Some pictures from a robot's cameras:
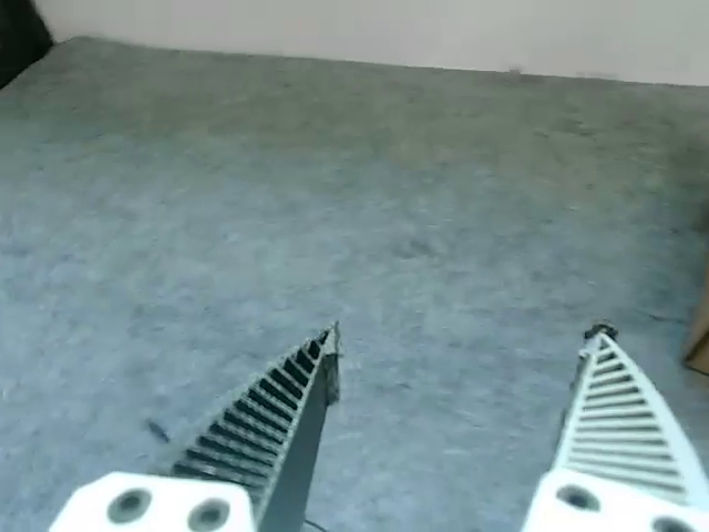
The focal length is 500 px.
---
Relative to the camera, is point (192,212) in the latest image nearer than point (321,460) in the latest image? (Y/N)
N
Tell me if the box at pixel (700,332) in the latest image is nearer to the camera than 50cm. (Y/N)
Y
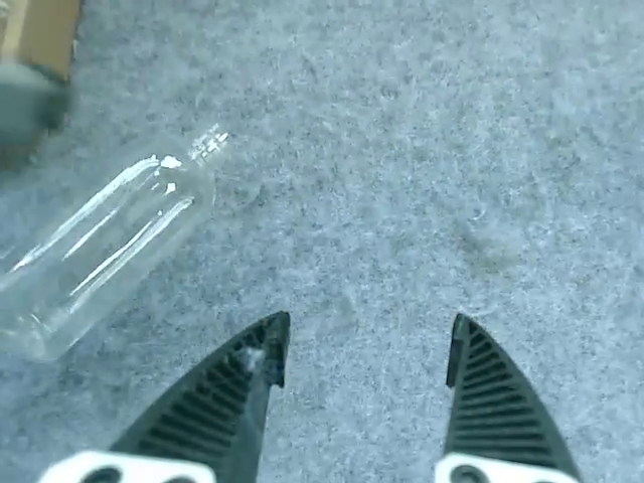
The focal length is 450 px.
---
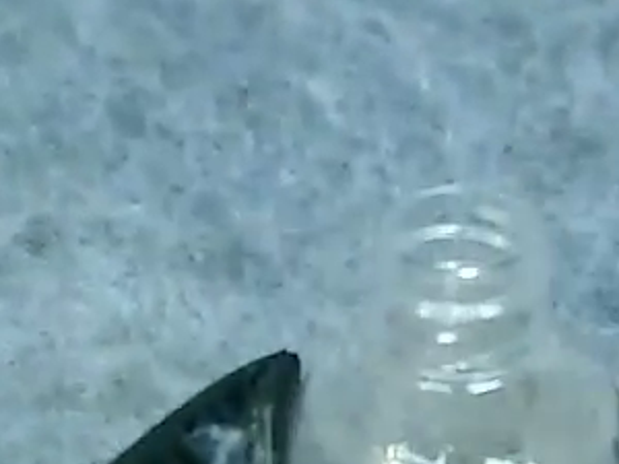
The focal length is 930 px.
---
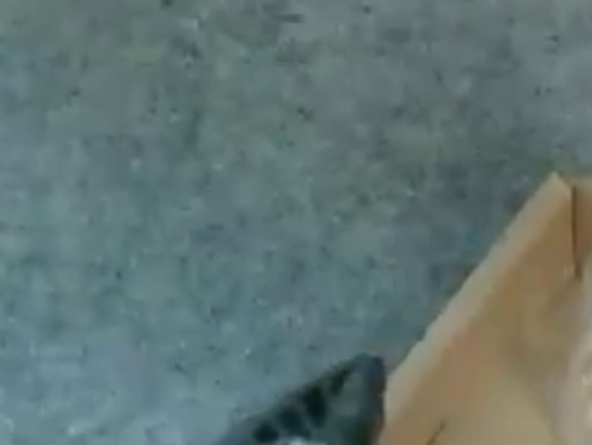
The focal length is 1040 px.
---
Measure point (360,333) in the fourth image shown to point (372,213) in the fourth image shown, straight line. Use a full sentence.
The distance separating point (360,333) in the fourth image shown and point (372,213) in the fourth image shown is roughly 3.2cm.
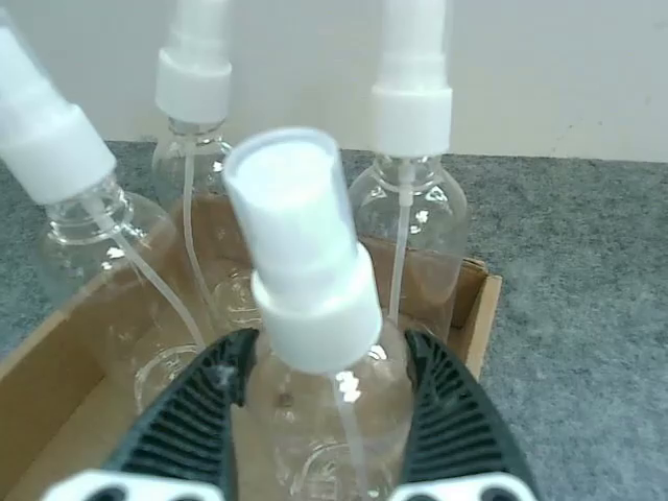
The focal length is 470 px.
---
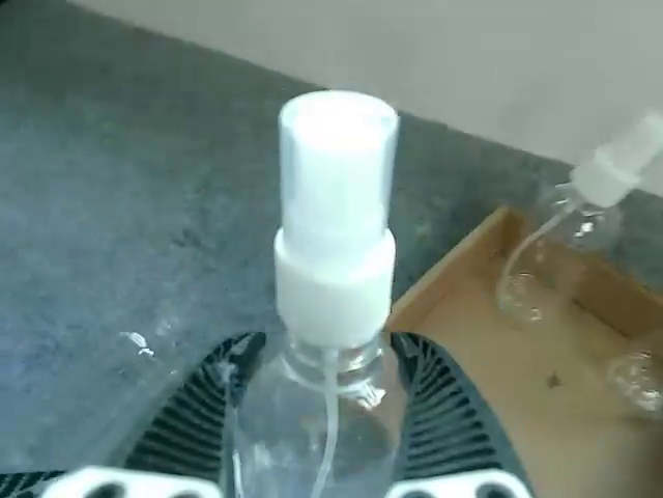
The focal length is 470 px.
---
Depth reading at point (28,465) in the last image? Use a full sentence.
In camera coordinates, point (28,465) in the last image has a depth of 24.0cm.
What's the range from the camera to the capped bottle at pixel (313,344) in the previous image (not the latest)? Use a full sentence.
The depth of the capped bottle at pixel (313,344) in the previous image (not the latest) is 8.1cm.
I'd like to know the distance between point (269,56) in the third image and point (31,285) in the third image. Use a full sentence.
Point (31,285) in the third image lies at a distance from point (269,56) in the third image of about 5.2cm.
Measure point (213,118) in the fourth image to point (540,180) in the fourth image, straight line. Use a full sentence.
Point (213,118) in the fourth image and point (540,180) in the fourth image sit about 9.0cm from each other.
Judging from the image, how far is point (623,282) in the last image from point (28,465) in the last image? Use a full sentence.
Between point (623,282) in the last image and point (28,465) in the last image, the distance is 33.2cm.
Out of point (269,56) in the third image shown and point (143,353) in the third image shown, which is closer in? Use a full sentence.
Looking at point (269,56) in the third image shown and point (143,353) in the third image shown, what sits nearer the lens is point (269,56) in the third image shown.
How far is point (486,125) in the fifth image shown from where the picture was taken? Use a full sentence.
Point (486,125) in the fifth image shown is at a depth of 30.2cm.
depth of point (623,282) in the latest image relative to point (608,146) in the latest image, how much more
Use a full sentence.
The offset in depth of point (623,282) in the latest image relative to point (608,146) in the latest image is 6.5cm.
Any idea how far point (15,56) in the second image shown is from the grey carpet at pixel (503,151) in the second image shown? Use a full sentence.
Going straight from point (15,56) in the second image shown to the grey carpet at pixel (503,151) in the second image shown covers 20.8cm.
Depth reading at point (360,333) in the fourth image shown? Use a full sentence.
The range from the camera to point (360,333) in the fourth image shown is 25.6cm.
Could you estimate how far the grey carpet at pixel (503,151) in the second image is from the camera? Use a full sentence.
Seen from the camera, the grey carpet at pixel (503,151) in the second image lies at a depth of 22.3cm.
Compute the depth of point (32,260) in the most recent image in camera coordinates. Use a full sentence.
The range from the camera to point (32,260) in the most recent image is 31.7cm.
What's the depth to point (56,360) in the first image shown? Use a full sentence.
In camera coordinates, point (56,360) in the first image shown has a depth of 28.2cm.
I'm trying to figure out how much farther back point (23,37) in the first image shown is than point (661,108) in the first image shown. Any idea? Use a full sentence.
Behind point (661,108) in the first image shown, at a greater camera distance, sits point (23,37) in the first image shown, by 12.5cm.
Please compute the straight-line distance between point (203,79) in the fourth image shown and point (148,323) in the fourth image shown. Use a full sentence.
Point (203,79) in the fourth image shown and point (148,323) in the fourth image shown sit about 7.1cm from each other.
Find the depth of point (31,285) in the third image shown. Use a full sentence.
The range from the camera to point (31,285) in the third image shown is 13.8cm.
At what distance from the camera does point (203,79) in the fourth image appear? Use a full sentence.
The camera is separated from point (203,79) in the fourth image by 29.4cm.
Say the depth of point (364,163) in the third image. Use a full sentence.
The z-distance from the camera to point (364,163) in the third image is 11.5cm.
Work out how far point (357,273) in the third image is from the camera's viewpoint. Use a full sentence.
The distance between the camera and point (357,273) in the third image comes out to 12.2cm.
